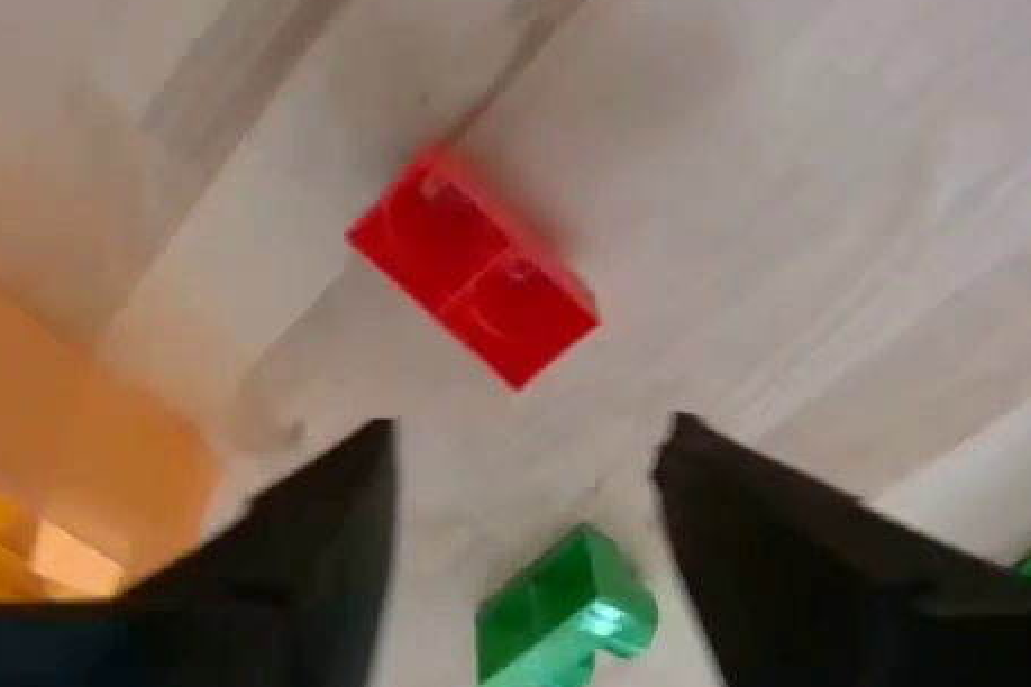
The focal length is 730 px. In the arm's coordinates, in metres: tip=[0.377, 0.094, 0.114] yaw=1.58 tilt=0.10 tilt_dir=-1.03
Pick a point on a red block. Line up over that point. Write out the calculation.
Red block: pixel (475, 270)
Where the gripper would land: (524, 254)
Error right in the image ≈ -0.012 m
Error up in the image ≈ -0.004 m
Image right, in the arm's axes = (cos(yaw), sin(yaw)) = (cos(1.58), sin(1.58)) = (-0.009, 1.000)
Image up, in the arm's axes = (-sin(yaw), cos(yaw)) = (-1.000, -0.009)
Move = error right × image right + error up × image up = -0.012 × (-0.009, 1.000) + (-0.004) × (-1.000, -0.009) = (0.004, -0.012) m
Goal = tip + move = (0.377, 0.094) + (0.004, -0.012) = (0.381, 0.082) m
Length of the move = √(0.004² + (-0.012)²) = 0.013 m
Lined up to begin with (within 0.02 m)? 0.013 < 0.02, so yes
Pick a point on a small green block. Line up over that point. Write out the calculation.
Small green block: pixel (564, 614)
Where the gripper would land: (524, 254)
Error right in the image ≈ 0.018 m
Error up in the image ≈ -0.121 m
Image right, in the arm's axes = (cos(yaw), sin(yaw)) = (cos(1.58), sin(1.58)) = (-0.009, 1.000)
Image up, in the arm's axes = (-sin(yaw), cos(yaw)) = (-1.000, -0.009)
Move = error right × image right + error up × image up = 0.018 × (-0.009, 1.000) + (-0.121) × (-1.000, -0.009) = (0.121, 0.019) m
Goal = tip + move = (0.377, 0.094) + (0.121, 0.019) = (0.498, 0.113) m
Length of the move = √(0.121² + 0.019²) = 0.122 m
Lined up to begin with (within 0.02 m)? 0.122 ≥ 0.02, so no
